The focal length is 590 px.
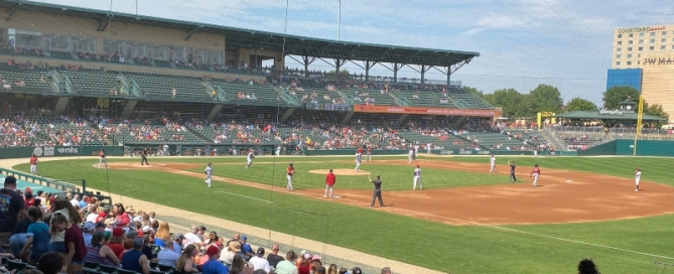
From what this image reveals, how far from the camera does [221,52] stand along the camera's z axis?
2311 inches

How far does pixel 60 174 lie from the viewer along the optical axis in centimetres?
2955

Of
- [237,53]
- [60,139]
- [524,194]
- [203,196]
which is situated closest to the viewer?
[203,196]

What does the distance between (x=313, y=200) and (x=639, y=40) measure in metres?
37.8

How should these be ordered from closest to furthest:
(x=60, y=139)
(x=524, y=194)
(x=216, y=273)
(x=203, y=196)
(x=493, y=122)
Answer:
(x=216, y=273), (x=203, y=196), (x=524, y=194), (x=60, y=139), (x=493, y=122)

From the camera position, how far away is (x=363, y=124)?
212 ft

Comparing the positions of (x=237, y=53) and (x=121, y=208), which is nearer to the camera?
(x=121, y=208)

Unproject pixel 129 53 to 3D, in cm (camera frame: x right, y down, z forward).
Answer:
(-1837, -736, 5238)

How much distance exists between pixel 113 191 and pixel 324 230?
11389 millimetres

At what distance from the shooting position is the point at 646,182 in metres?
38.8

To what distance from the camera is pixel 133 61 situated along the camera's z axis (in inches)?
2047

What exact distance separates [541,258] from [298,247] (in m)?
6.14

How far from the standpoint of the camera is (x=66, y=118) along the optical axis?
45.7 metres

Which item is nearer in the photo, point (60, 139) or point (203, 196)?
point (203, 196)

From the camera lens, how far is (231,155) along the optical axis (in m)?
50.5

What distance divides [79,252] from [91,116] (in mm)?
42760

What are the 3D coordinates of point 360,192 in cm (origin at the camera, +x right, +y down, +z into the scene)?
(109, 264, 2795)

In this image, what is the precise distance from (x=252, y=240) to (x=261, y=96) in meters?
43.2

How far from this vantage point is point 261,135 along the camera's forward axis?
54.5 m

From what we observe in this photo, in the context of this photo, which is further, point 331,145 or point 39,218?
point 331,145

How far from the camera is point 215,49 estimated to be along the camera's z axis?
192 feet

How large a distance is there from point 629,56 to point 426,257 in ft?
169

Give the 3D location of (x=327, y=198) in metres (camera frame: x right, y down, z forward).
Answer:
(-0.39, 2.63, 25.16)
